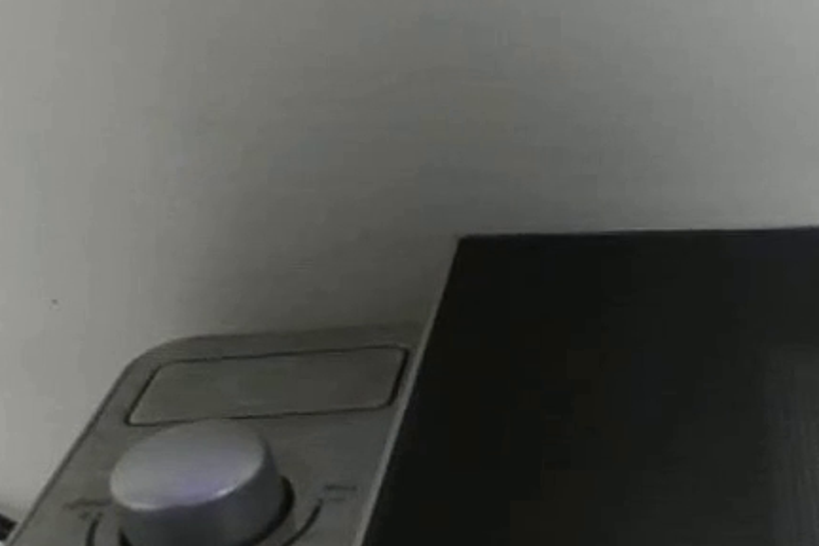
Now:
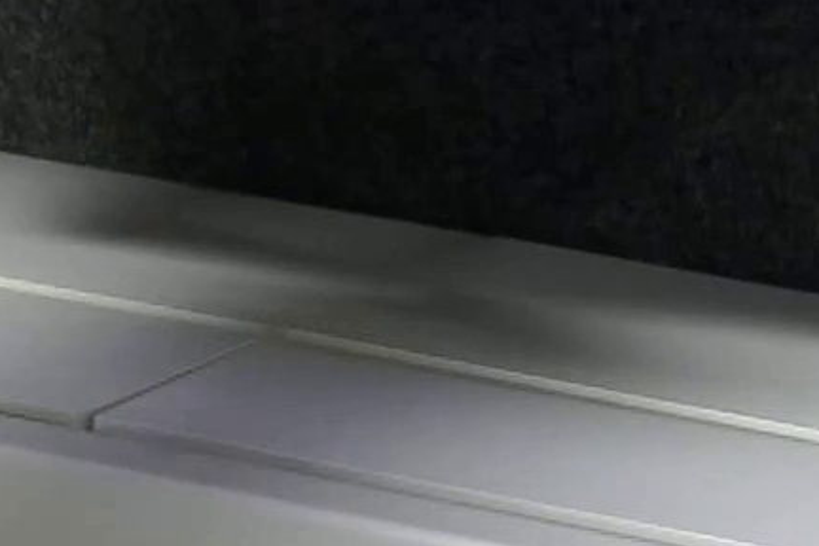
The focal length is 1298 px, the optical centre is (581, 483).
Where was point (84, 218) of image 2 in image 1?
out of view
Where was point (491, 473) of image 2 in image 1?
out of view
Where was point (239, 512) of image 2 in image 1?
out of view
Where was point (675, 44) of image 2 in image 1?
out of view
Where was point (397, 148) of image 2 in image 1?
out of view
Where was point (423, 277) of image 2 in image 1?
out of view
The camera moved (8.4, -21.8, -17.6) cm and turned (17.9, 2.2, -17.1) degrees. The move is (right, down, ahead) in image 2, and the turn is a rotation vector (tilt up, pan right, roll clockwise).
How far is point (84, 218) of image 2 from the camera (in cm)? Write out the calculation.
In image 1: out of view, so can't triangulate
Depth ≈ 95.7 cm
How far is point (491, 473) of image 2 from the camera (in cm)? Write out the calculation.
In image 1: out of view, so can't triangulate
Depth ≈ 48.8 cm
